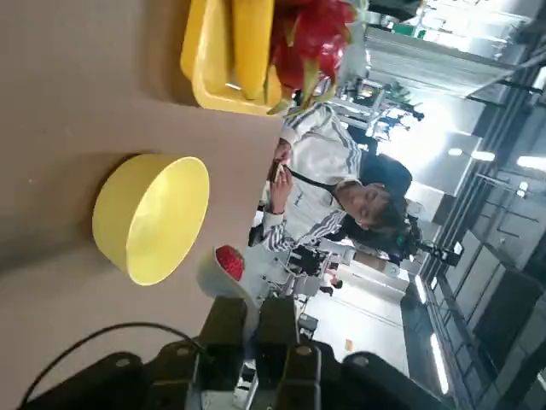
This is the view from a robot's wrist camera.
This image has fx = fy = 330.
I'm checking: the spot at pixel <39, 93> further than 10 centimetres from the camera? Yes
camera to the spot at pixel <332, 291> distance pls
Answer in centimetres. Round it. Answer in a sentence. Seen from the camera, the spot at pixel <332, 291> lies at a depth of 651 centimetres.
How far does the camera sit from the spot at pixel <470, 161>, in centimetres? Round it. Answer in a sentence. The spot at pixel <470, 161> has a depth from the camera of 562 centimetres.
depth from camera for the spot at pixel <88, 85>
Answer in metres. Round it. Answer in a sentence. The camera is separated from the spot at pixel <88, 85> by 0.22 metres.
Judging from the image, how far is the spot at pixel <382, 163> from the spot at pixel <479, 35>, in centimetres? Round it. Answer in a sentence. Going straight from the spot at pixel <382, 163> to the spot at pixel <479, 35> covers 504 centimetres.
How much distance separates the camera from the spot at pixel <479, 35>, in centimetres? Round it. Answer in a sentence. The range from the camera to the spot at pixel <479, 35> is 497 centimetres.
